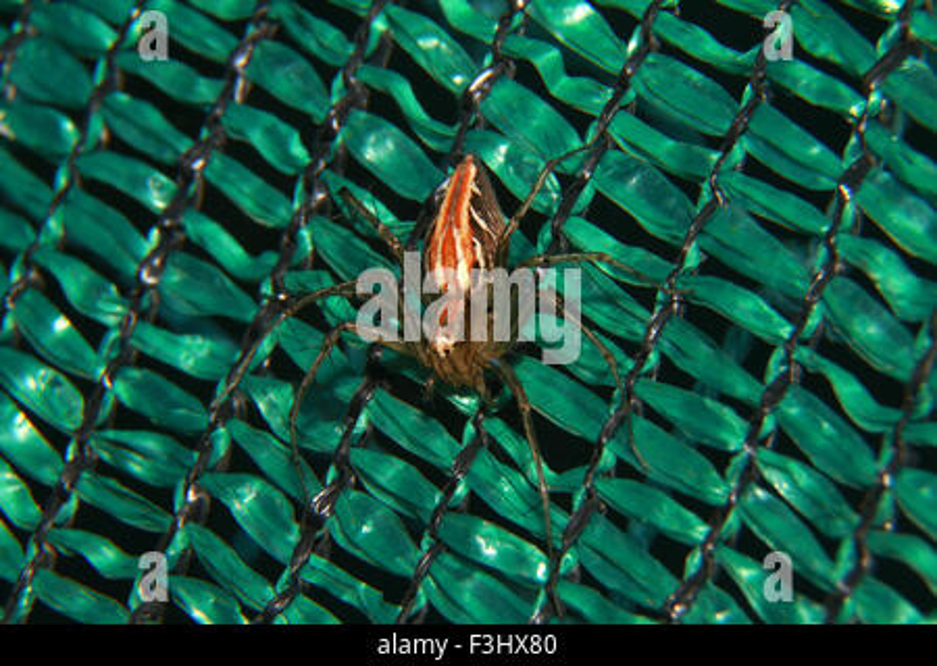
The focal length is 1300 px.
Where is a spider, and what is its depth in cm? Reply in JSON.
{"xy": [450, 261], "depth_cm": 4.9}
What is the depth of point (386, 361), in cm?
5.1
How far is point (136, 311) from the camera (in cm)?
5.4
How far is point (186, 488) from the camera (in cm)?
5.2
